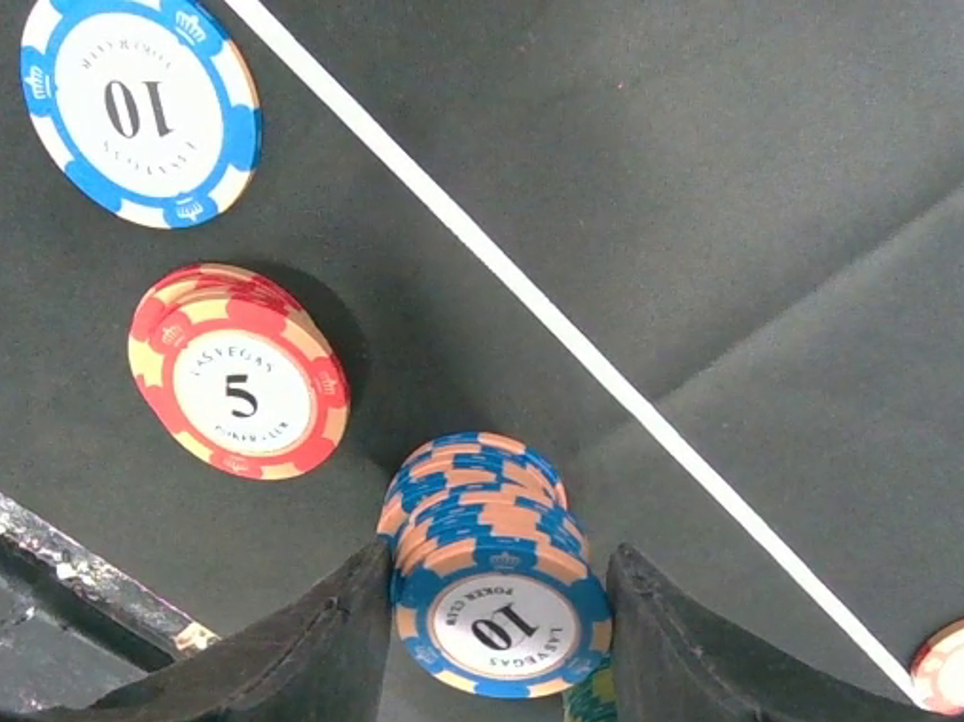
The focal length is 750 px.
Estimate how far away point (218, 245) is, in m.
0.14
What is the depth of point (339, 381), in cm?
14.0
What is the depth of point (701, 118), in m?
0.12
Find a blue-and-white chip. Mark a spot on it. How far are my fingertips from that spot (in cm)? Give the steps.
Where the fingertips would meet: at (497, 561), depth ≈ 14.9 cm
Blue-and-white chip: at (139, 90), depth ≈ 12.3 cm
Forward = object depth − fingertip depth = 12.3 − 14.9 = -2.6 cm
Right of the fingertips ≈ -6.0 cm
Down from the fingertips ≈ -8.2 cm
Straight-line distance = √(forward² + right² + down²) = √((-2.6)² + (-6.0)² + (-8.2)²) = 10.5 cm
